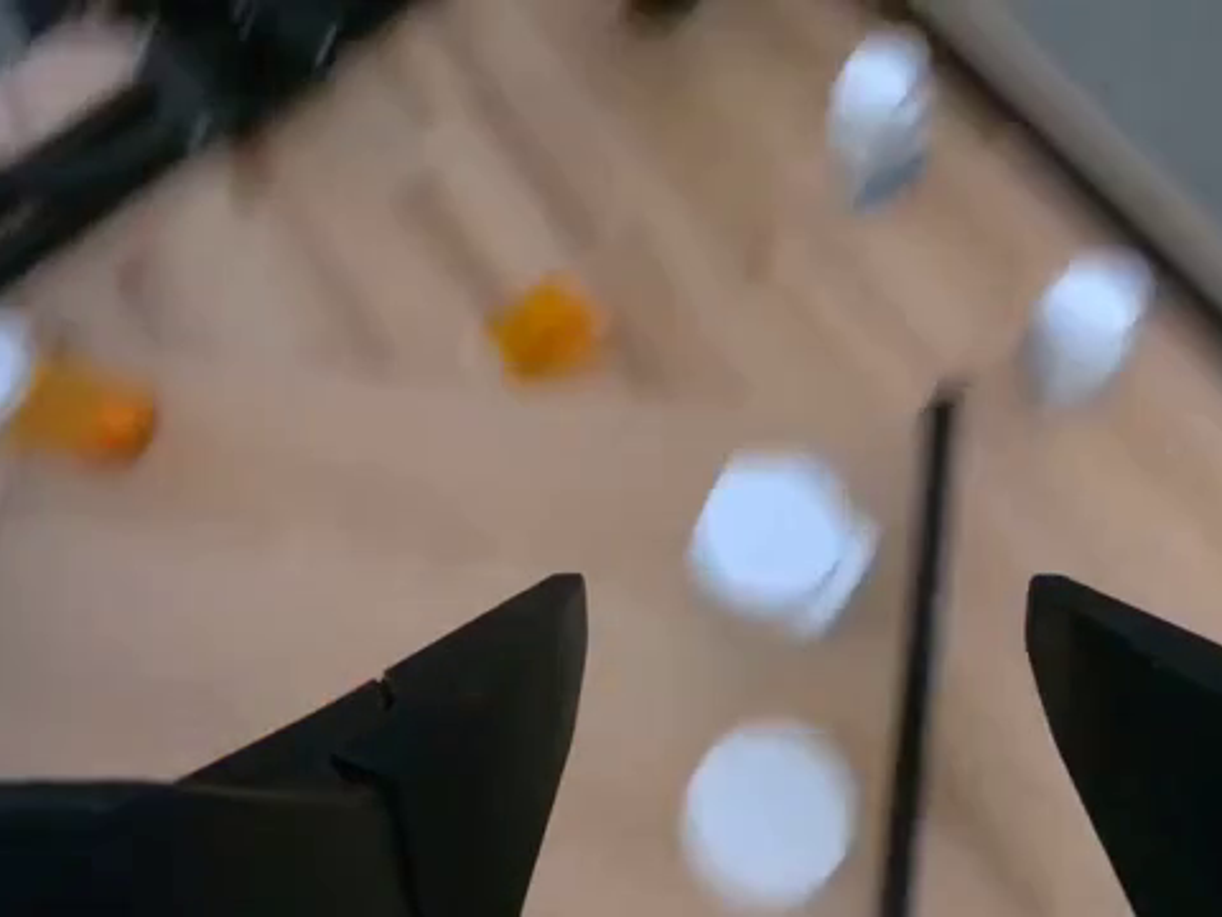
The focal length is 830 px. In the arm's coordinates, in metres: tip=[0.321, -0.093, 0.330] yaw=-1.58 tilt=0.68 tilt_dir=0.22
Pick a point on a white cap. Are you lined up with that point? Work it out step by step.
White cap: pixel (770, 818)
Going straight down, the gripper lands at: (868, 676)
Offset right in the image ≈ -0.025 m
Offset up in the image ≈ -0.040 m
Image right, in the arm's axes = (cos(yaw), sin(yaw)) = (cos(-1.58), sin(-1.58)) = (-0.009, -1.000)
Image up, in the arm's axes = (-sin(yaw), cos(yaw)) = (1.000, -0.009)
Move = offset right × image right + offset up × image up = -0.025 × (-0.009, -1.000) + (-0.040) × (1.000, -0.009) = (-0.040, 0.025) m
New position = tip + move = (0.321, -0.093) + (-0.040, 0.025) = (0.281, -0.068) m
Length of the move = √((-0.040)² + 0.025²) = 0.047 m
Lined up (within 0.02 m)? 0.047 ≥ 0.02, so no
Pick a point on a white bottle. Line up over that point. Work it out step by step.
White bottle: pixel (882, 87)
Going straight down, the gripper lands at: (868, 676)
Offset right in the image ≈ 0.019 m
Offset up in the image ≈ 0.292 m
Image right, in the arm's axes = (cos(yaw), sin(yaw)) = (cos(-1.58), sin(-1.58)) = (-0.009, -1.000)
Image up, in the arm's axes = (-sin(yaw), cos(yaw)) = (1.000, -0.009)
Move = offset right × image right + offset up × image up = 0.019 × (-0.009, -1.000) + 0.292 × (1.000, -0.009) = (0.292, -0.022) m
New position = tip + move = (0.321, -0.093) + (0.292, -0.022) = (0.613, -0.115) m
Length of the move = √(0.292² + (-0.022)²) = 0.293 m
Lined up before the move (within 0.02 m)? 0.293 ≥ 0.02, so no
